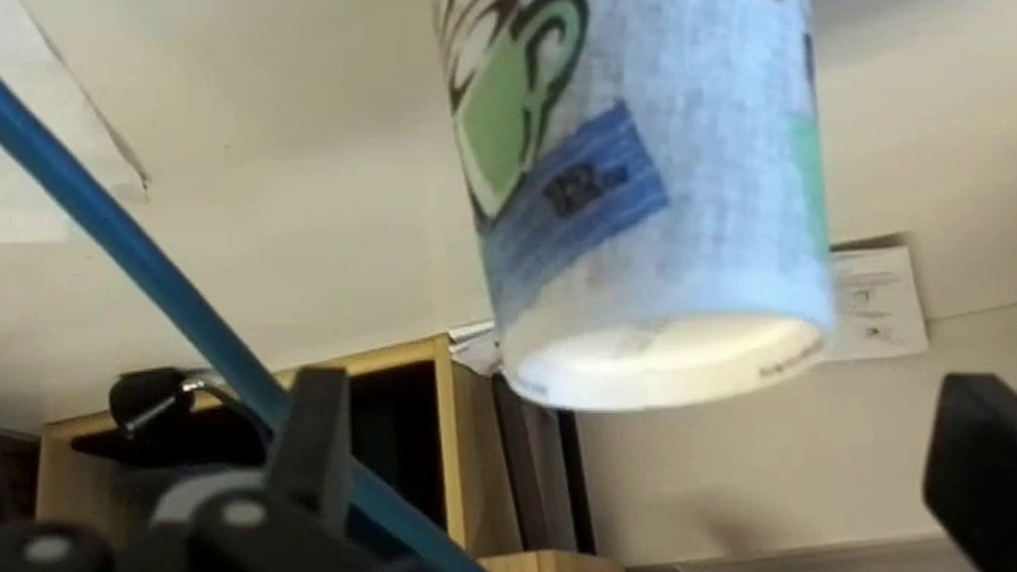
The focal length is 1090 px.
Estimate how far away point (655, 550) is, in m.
0.56
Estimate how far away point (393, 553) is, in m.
0.29
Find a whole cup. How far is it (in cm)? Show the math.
Position in the image: (631, 80)
Opposite edges: (448, 90), (813, 70)
Apparent span = sqrt((813 - 448)^2 + (90 - 70)^2) = 366 px
Real span: about 7.3 cm
Distance from the camera = focal length * real span / apparent span = 1090 * 7.3 / 366 = 21.7 cm
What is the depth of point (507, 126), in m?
0.21
